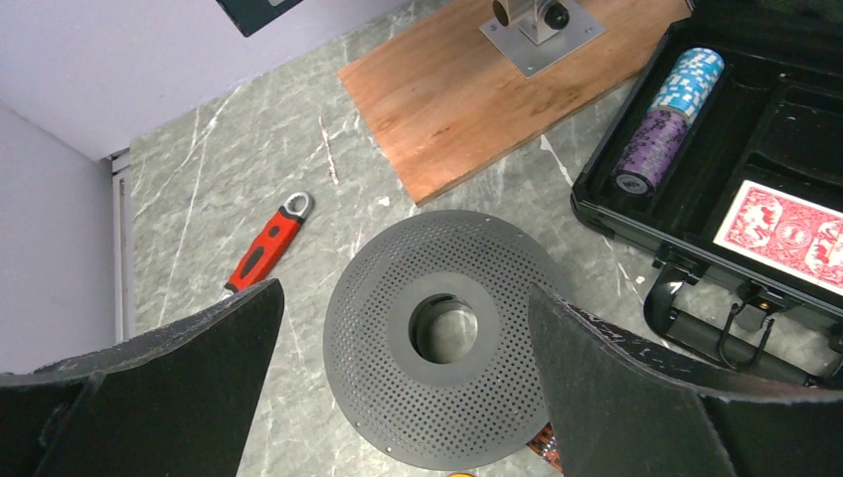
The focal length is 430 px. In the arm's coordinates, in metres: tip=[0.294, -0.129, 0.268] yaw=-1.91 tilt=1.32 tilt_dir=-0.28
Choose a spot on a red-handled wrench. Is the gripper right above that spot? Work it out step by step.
Red-handled wrench: pixel (270, 243)
Spot straight below the gripper: (470, 368)
Error right in the picture ≈ -0.218 m
Error up in the picture ≈ 0.142 m
Picture right, in the arm's axes = (cos(yaw), sin(yaw)) = (cos(-1.91), sin(-1.91)) = (-0.333, -0.943)
Picture up, in the arm's axes = (-sin(yaw), cos(yaw)) = (0.943, -0.333)
Move = error right × picture right + error up × picture up = -0.218 × (-0.333, -0.943) + 0.142 × (0.943, -0.333) = (0.206, 0.158) m
Target = tip + move = (0.294, -0.129) + (0.206, 0.158) = (0.500, 0.029) m
Distance to move = √(0.206² + 0.158²) = 0.260 m
Lined up (within 0.02 m)? 0.260 ≥ 0.02, so no
